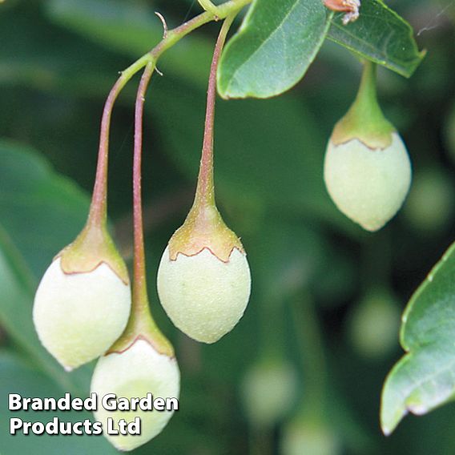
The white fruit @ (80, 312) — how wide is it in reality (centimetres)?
About 1.0 centimetres

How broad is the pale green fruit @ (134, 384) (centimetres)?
About 0.9 centimetres

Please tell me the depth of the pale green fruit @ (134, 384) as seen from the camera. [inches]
About 6.5 inches

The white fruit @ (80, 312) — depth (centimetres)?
About 16.1 centimetres

